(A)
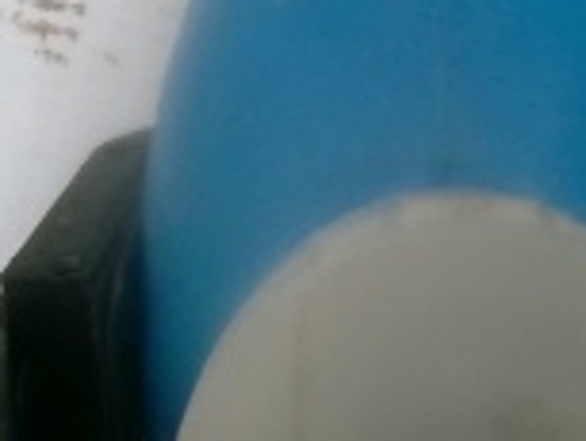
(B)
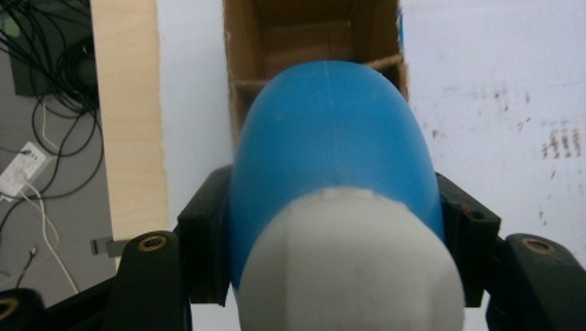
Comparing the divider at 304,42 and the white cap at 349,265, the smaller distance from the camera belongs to the white cap.
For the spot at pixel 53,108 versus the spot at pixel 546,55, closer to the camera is the spot at pixel 546,55.
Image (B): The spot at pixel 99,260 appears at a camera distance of 1076 mm.
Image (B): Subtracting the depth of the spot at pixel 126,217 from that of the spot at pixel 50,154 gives 691 mm.
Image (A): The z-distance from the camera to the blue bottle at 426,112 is 66 mm.
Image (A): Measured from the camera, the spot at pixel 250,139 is 72 mm away.
